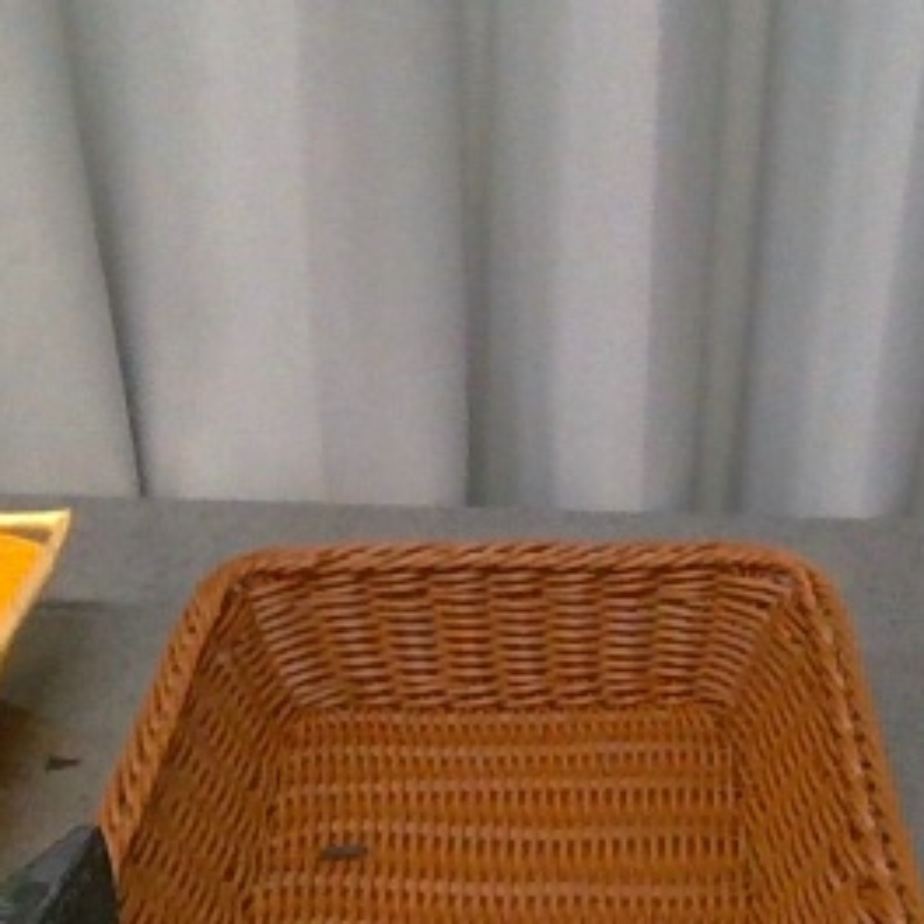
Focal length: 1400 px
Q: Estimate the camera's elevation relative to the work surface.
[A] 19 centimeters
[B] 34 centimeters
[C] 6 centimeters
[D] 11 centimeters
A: B
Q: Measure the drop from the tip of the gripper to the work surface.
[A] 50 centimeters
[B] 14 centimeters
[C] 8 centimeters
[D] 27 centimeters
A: D
